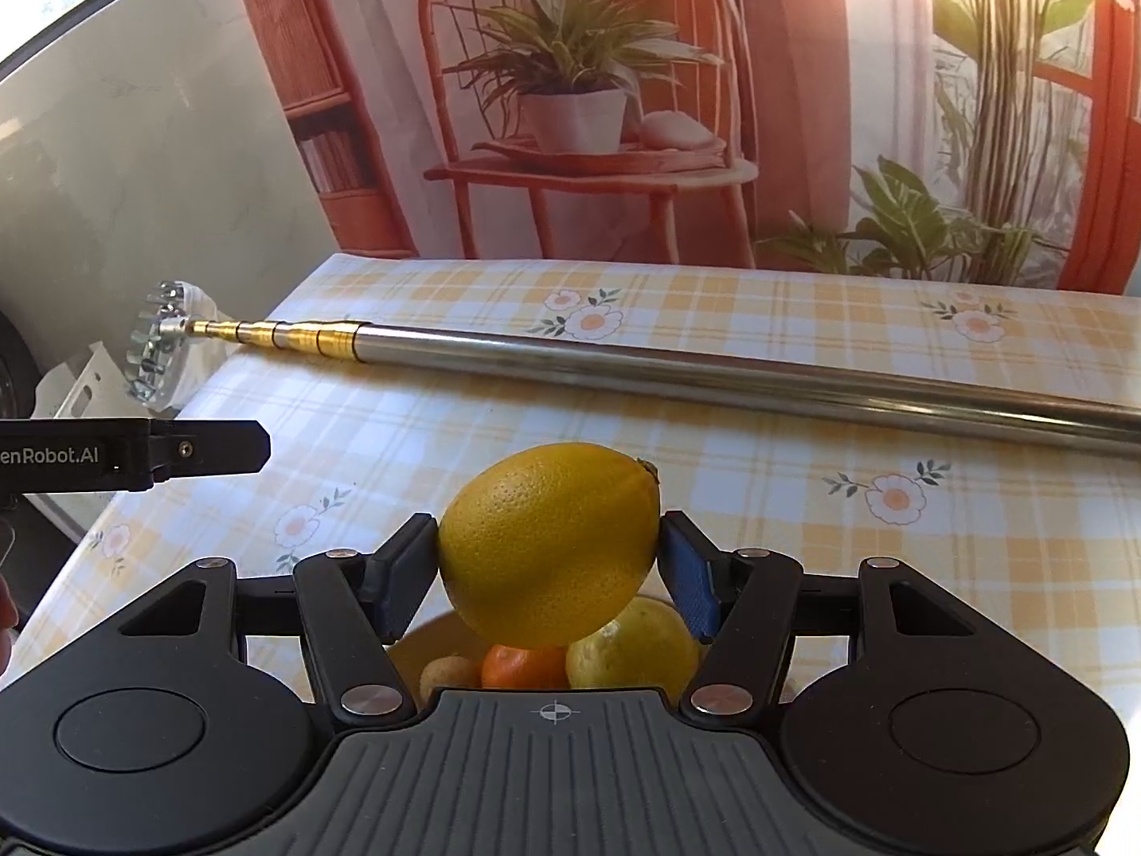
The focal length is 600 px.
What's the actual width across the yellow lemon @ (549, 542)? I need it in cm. 4.6 cm
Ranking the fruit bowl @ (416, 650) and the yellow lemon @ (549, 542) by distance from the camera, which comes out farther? the fruit bowl
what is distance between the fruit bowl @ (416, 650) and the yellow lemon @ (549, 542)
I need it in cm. 14.3 cm
